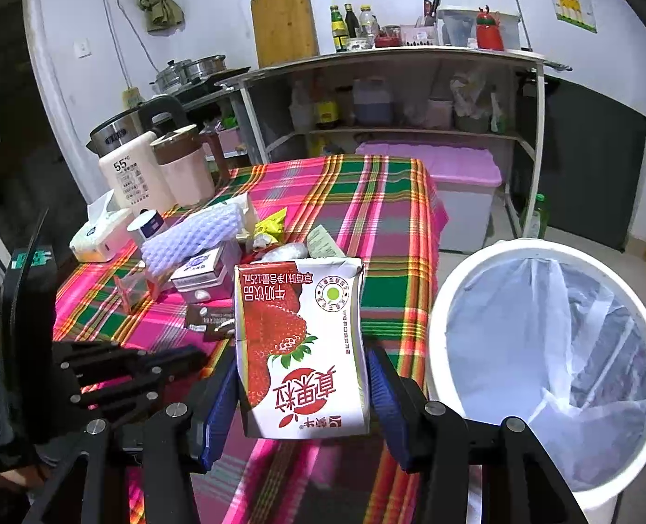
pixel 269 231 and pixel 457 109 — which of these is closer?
pixel 269 231

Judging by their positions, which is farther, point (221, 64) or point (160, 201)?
point (221, 64)

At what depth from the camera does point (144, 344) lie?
0.745 ft

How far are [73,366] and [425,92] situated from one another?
1372mm

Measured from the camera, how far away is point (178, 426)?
6.2cm

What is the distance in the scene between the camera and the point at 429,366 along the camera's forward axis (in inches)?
6.45

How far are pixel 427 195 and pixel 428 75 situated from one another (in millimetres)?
1013

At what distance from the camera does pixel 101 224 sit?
0.37 m

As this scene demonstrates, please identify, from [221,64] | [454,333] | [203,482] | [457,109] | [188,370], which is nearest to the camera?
[203,482]

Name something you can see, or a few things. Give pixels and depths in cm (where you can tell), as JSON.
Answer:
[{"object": "white lined trash bin", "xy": [550, 365]}, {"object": "strawberry milk carton", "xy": [300, 347], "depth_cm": 10.2}]

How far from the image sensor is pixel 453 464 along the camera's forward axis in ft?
0.17

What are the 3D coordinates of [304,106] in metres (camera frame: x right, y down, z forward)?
(-0.068, -0.686, 1.123)

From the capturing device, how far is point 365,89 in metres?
1.00

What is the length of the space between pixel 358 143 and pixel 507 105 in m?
0.70

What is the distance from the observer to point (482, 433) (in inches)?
2.49

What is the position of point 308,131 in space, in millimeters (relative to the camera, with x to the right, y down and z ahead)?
(-57, -592, 1204)

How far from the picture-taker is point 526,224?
827 mm

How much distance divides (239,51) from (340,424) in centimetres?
161.4
